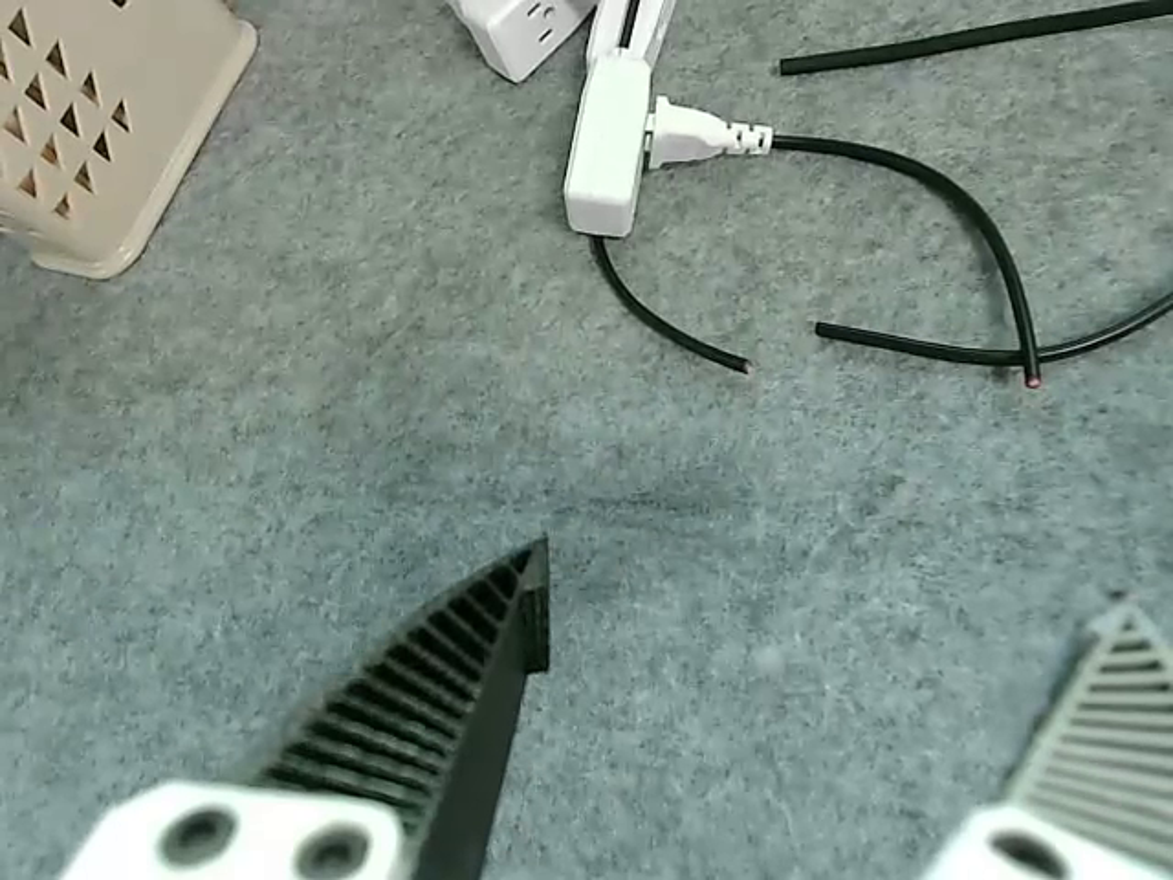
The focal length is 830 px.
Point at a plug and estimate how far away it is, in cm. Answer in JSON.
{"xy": [695, 129], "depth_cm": 25.3}
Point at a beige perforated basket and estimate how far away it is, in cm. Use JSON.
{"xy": [92, 129], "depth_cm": 32.8}
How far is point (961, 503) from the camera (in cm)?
20.6
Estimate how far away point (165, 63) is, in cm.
35.1
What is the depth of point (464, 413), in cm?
26.6
